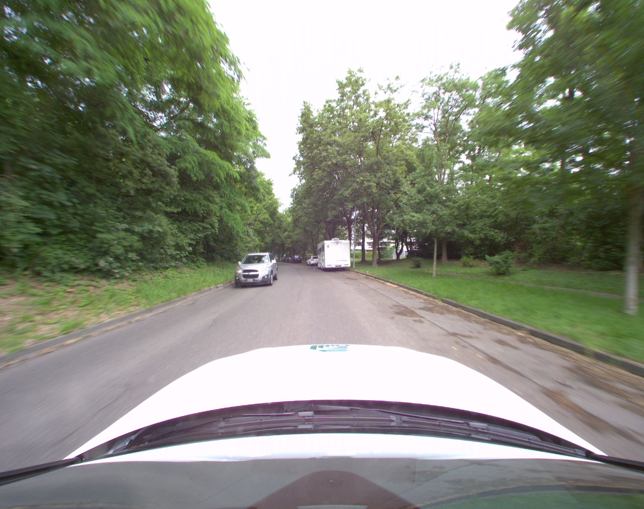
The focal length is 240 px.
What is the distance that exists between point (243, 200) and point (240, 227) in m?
1.79

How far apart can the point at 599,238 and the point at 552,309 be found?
11.1 meters

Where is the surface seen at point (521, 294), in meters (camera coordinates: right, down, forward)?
(5.23, 1.11, 6.47)

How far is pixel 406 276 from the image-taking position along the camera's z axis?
13479 mm

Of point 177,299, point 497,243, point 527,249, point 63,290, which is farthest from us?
point 497,243

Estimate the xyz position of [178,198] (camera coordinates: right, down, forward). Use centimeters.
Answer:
(-637, -230, 1036)

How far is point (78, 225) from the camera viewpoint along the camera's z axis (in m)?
6.95

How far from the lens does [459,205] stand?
1160 centimetres

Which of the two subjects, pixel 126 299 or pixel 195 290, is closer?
pixel 126 299

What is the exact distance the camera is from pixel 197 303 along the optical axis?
8308mm

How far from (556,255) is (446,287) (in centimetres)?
1201

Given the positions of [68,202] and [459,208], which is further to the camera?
[459,208]

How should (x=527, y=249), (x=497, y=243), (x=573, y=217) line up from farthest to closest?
(x=497, y=243), (x=527, y=249), (x=573, y=217)

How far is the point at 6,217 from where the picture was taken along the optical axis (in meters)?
5.00

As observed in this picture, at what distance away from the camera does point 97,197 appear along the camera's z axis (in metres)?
8.07

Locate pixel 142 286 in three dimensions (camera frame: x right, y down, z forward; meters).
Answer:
(-5.96, 1.06, 7.79)

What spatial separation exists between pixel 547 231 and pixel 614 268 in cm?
407

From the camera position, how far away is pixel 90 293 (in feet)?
20.6

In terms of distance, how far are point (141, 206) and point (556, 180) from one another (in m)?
12.8

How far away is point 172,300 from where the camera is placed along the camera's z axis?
7815 mm

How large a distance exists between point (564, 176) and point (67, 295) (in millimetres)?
12134

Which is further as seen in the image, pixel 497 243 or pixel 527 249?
pixel 497 243

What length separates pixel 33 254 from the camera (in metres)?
6.21
